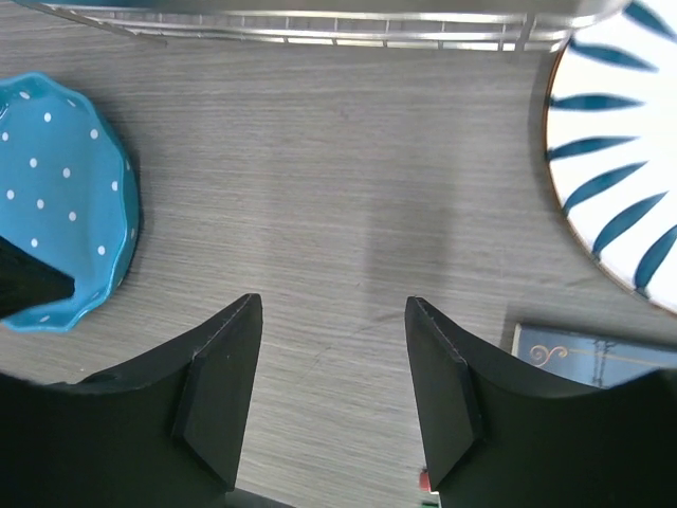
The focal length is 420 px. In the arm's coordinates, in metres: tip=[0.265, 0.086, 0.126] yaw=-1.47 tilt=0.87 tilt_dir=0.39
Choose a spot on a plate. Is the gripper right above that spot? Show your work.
Plate: pixel (69, 191)
Where the gripper would land: (393, 275)
Offset right in the picture ≈ -0.251 m
Offset up in the picture ≈ 0.057 m
Picture right, in the arm's axes = (cos(yaw), sin(yaw)) = (cos(-1.47), sin(-1.47)) = (0.101, -0.995)
Picture up, in the arm's axes = (-sin(yaw), cos(yaw)) = (0.995, 0.101)
Move = offset right * picture right + offset up * picture up = -0.251 * (0.101, -0.995) + 0.057 * (0.995, 0.101) = (0.031, 0.256) m
Target = tip + move = (0.265, 0.086) + (0.031, 0.256) = (0.296, 0.342) m
Length of the move = sqrt(0.031^2 + 0.256^2) = 0.258 m
Lined up (within 0.02 m)? 0.258 >= 0.02, so no
